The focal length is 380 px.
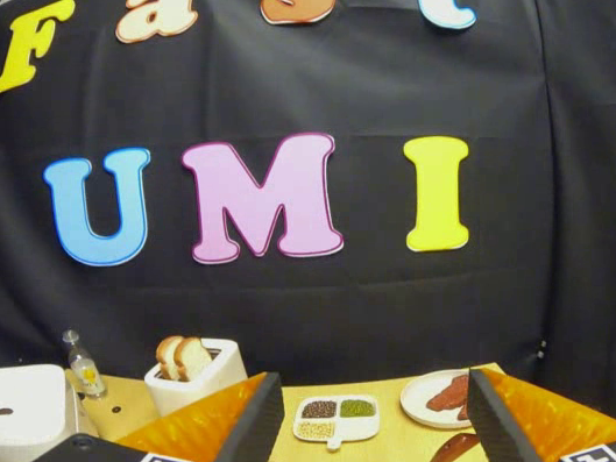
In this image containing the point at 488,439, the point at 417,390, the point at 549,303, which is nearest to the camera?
the point at 488,439

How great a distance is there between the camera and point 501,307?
0.89m

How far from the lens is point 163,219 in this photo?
0.84m

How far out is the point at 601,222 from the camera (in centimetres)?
72.5

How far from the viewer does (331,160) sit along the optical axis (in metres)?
0.84

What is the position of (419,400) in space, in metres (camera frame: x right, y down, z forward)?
(0.201, 0.378, 0.631)

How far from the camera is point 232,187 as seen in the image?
837mm

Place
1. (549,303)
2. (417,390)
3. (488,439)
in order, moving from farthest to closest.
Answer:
(549,303)
(417,390)
(488,439)

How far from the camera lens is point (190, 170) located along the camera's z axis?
0.83 meters

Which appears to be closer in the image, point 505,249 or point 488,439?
point 488,439

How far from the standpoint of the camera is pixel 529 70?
846mm

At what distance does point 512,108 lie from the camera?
0.85 m

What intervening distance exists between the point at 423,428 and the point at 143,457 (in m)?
0.62

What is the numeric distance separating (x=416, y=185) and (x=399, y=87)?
282 mm

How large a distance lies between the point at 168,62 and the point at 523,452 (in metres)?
0.99

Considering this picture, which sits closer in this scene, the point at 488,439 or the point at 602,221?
the point at 488,439

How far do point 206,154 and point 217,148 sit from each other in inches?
1.13

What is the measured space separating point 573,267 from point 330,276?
2.109 feet

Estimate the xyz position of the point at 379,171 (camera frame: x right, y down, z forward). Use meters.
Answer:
(0.164, -0.157, 0.847)

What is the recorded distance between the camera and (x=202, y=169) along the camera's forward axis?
0.83 meters

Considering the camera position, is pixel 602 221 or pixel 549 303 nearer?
pixel 602 221

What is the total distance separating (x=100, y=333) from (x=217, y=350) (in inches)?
16.12

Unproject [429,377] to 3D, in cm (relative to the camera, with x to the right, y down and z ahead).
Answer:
(23.8, 35.1, 69.2)
